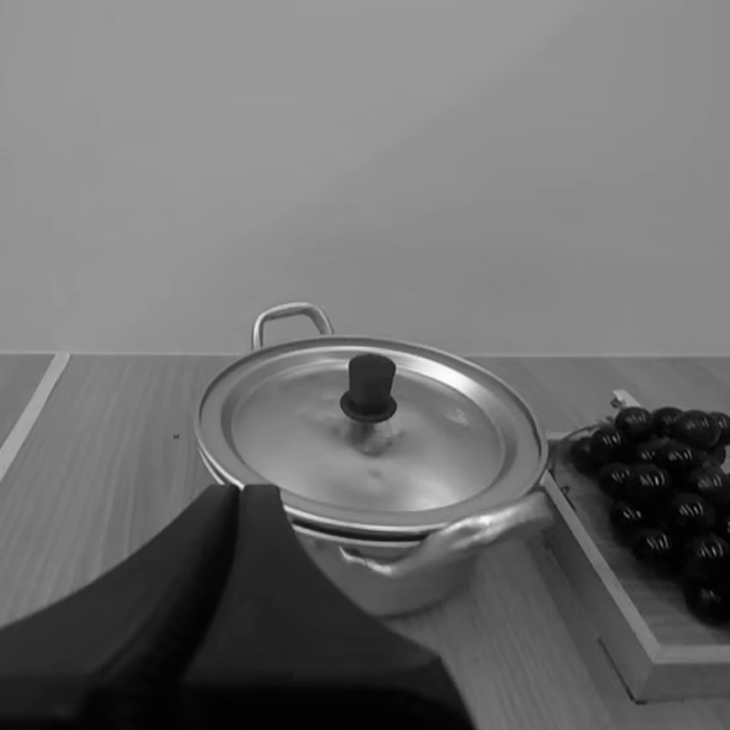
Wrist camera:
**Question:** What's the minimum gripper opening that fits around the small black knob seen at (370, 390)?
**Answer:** approx. 21mm

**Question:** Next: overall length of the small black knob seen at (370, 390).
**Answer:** approx. 35mm

